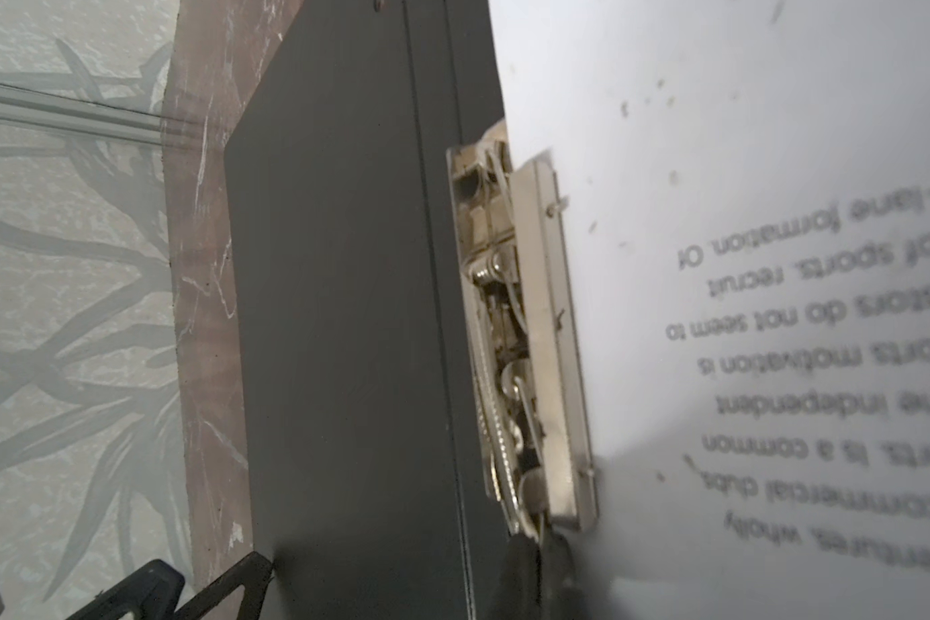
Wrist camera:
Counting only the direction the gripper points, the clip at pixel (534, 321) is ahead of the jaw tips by 16 millimetres.
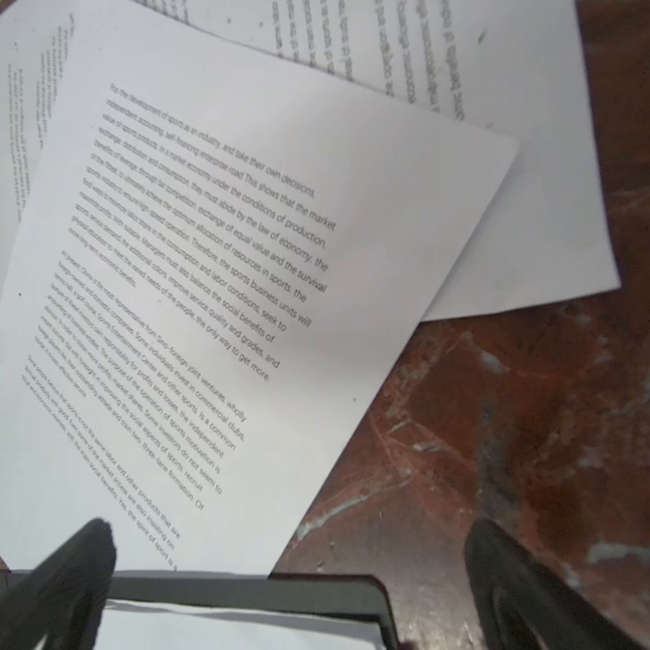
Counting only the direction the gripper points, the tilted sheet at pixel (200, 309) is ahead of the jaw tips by 83 millimetres.
